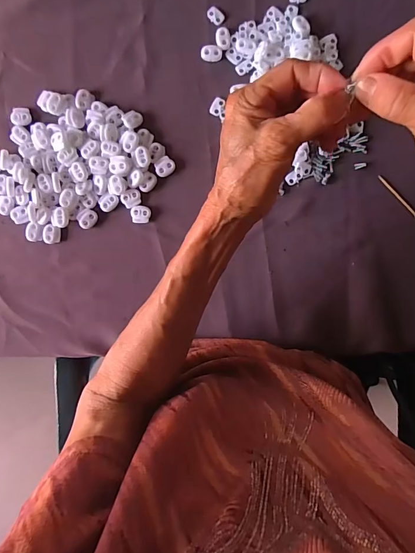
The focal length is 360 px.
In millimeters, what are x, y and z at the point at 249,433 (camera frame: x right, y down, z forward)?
(34, 129, 294)

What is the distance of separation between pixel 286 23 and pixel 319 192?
183 millimetres

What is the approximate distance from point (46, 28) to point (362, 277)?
44.1cm

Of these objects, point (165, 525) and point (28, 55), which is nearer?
point (165, 525)

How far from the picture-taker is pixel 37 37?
391 millimetres

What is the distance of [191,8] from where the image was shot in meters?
0.386

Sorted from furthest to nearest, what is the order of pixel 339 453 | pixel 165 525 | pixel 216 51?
pixel 216 51
pixel 339 453
pixel 165 525

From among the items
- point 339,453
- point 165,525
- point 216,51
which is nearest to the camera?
point 165,525

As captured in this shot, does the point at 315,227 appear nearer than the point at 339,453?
No

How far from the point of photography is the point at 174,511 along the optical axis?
202mm

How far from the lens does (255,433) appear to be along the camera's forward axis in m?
0.296

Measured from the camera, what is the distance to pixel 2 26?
392mm

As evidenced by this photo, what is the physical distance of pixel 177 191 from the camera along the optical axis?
1.325 ft

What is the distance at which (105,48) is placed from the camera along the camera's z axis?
393mm

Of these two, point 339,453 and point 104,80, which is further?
point 104,80

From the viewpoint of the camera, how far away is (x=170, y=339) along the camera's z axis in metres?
0.305

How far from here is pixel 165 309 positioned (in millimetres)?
292

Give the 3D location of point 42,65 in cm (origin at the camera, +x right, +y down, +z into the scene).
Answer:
(-18.3, -23.4, 39.6)

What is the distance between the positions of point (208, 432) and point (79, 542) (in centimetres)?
11.8

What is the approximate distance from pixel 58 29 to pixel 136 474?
0.442m

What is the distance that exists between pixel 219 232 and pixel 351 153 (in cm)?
21.8

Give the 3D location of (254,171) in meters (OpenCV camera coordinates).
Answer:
(0.031, -0.070, 0.237)

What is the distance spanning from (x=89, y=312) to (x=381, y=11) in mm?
458
